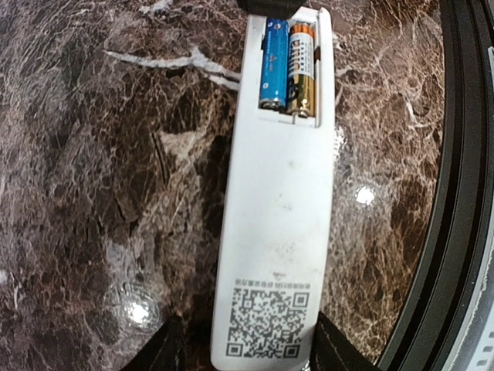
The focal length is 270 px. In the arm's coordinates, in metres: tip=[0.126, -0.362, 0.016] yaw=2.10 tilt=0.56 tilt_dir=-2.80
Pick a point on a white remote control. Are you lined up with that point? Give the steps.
White remote control: pixel (282, 217)
Spot straight below the gripper: (246, 327)
Offset right in the picture ≈ 0.009 m
Offset up in the picture ≈ 0.042 m
Picture right, in the arm's axes = (cos(yaw), sin(yaw)) = (cos(2.10), sin(2.10)) = (-0.505, 0.863)
Picture up, in the arm's axes = (-sin(yaw), cos(yaw)) = (-0.863, -0.505)
Move = offset right * picture right + offset up * picture up = 0.009 * (-0.505, 0.863) + 0.042 * (-0.863, -0.505) = (-0.041, -0.013) m
Target = tip + move = (0.126, -0.362) + (-0.041, -0.013) = (0.085, -0.375) m
Length of the move = sqrt((-0.041)^2 + (-0.013)^2) = 0.043 m
Lined up (within 0.02 m)? 0.043 >= 0.02, so no
